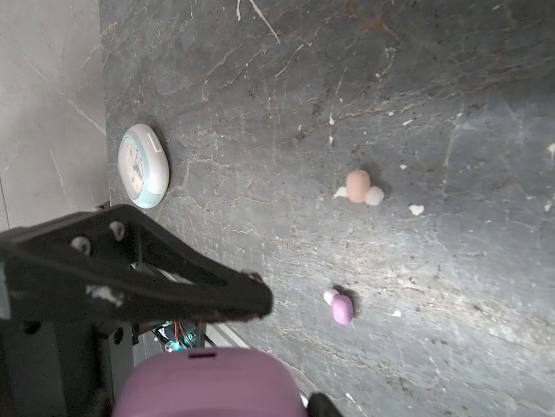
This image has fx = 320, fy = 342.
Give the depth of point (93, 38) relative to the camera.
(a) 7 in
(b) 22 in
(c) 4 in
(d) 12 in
(b) 22 in
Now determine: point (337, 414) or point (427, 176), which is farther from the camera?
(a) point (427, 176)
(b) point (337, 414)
(a) point (427, 176)
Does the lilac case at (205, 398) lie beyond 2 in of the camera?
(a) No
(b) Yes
(b) Yes
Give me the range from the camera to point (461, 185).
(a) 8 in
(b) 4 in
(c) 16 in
(a) 8 in
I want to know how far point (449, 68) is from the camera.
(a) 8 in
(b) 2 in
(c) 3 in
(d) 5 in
(a) 8 in
